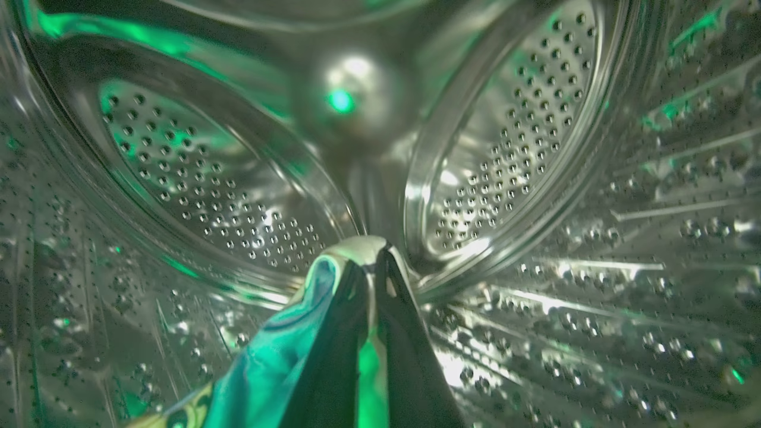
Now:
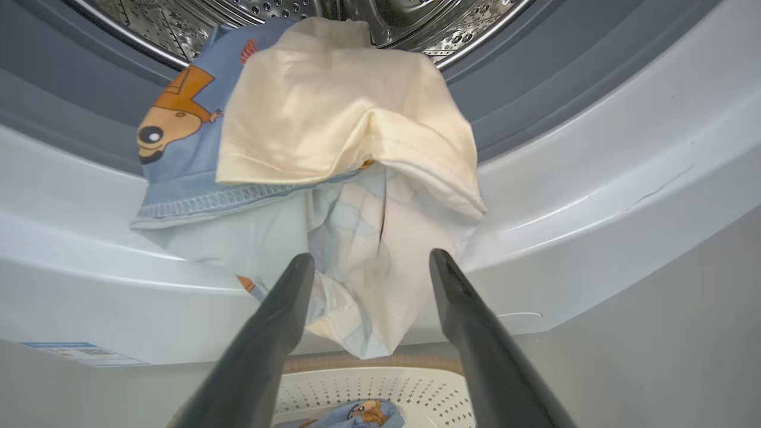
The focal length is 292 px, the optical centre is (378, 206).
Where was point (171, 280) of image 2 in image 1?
out of view
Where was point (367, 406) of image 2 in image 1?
out of view
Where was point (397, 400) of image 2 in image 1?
out of view
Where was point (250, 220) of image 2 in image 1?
out of view
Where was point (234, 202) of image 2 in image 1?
out of view
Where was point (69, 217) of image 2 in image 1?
out of view
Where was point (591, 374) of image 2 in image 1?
out of view
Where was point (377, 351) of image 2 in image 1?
out of view
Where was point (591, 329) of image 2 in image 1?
out of view
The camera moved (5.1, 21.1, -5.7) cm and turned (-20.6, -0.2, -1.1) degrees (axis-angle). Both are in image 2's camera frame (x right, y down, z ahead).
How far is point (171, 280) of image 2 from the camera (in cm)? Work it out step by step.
In image 1: out of view, so can't triangulate
Depth ≈ 17.1 cm
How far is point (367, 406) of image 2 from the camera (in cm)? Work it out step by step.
In image 1: out of view, so can't triangulate
Depth ≈ 32.1 cm
